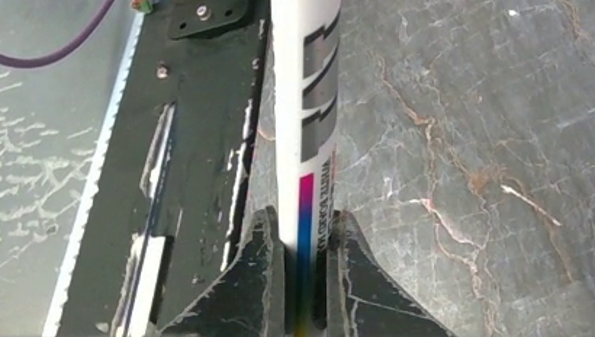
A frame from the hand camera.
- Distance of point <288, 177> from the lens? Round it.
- About 4 in.
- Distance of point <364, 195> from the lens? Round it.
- About 13 in.
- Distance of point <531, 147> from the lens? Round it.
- About 12 in.
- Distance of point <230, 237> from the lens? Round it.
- About 14 in.
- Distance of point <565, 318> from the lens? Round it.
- About 10 in.
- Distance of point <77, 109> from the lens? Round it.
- About 19 in.
